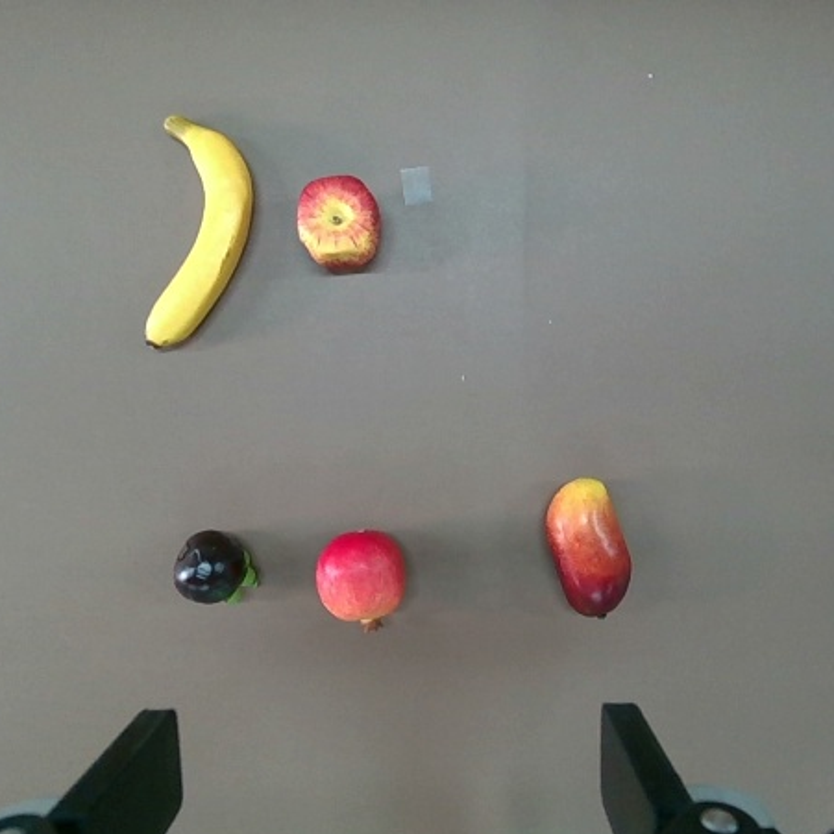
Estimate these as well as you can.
Query: If this photo were rotated a quarter turn clockwise, would the banana end up above or below the red apple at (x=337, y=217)?
Result: Above
Query: If this photo were printed on thin paper and held up to a light, would the red apple look to the right or left of the banana when seen from the back?
Result: Left
